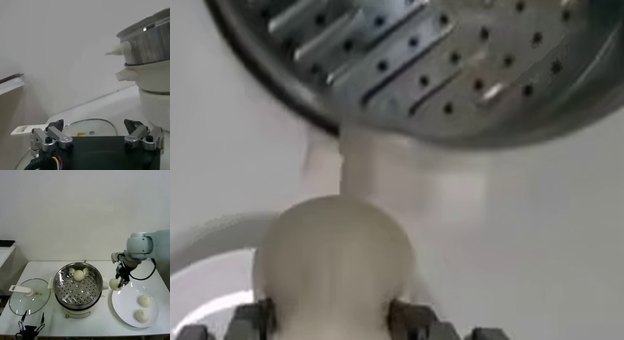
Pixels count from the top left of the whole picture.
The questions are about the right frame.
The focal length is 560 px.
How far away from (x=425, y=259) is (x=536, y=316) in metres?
0.12

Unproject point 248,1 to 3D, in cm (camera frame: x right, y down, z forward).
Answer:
(-8.9, -10.1, 32.3)

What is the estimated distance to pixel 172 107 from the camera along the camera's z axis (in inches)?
17.59

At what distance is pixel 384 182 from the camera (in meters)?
0.49

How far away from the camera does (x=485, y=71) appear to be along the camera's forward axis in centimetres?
36.8

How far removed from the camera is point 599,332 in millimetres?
541

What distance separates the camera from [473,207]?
0.51 m

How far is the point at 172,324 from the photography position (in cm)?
42.2

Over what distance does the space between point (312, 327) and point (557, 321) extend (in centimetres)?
36.6

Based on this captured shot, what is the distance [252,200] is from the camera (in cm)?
46.2

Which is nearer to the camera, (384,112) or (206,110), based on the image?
(384,112)

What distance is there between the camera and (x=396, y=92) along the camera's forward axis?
0.35 metres

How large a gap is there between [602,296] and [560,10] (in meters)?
0.28

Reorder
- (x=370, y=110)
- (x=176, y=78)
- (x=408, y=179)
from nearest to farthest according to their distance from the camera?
(x=370, y=110)
(x=176, y=78)
(x=408, y=179)

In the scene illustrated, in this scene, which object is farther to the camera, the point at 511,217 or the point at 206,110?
the point at 511,217

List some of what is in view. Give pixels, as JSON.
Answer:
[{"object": "held bun", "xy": [332, 266]}]

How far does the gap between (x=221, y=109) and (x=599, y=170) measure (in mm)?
347

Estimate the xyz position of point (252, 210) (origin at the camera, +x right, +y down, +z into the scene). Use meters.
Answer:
(-0.125, 0.035, 0.462)
